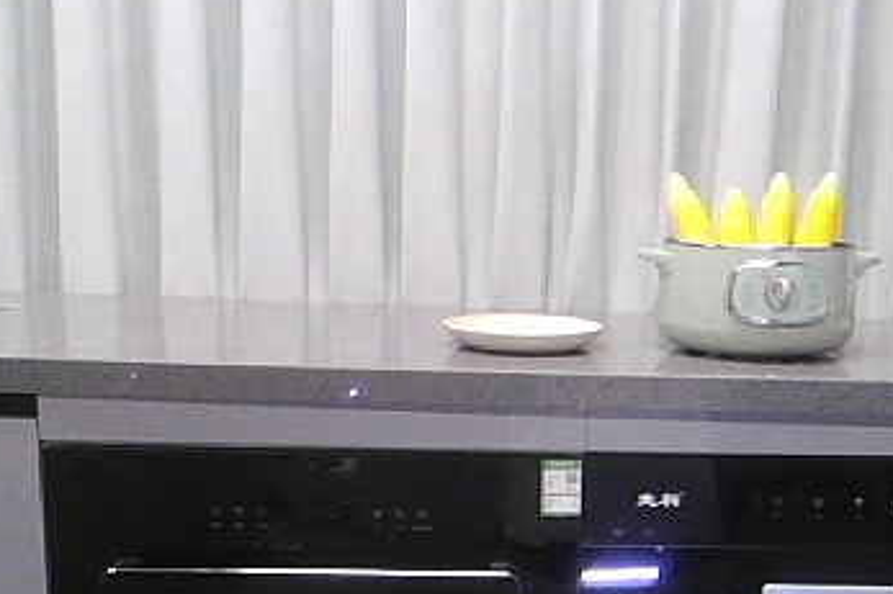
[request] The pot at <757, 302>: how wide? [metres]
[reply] About 0.124 metres across.
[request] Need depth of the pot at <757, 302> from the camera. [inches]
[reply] 57.5 inches.
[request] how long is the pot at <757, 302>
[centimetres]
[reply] 22.9 centimetres, roughly.
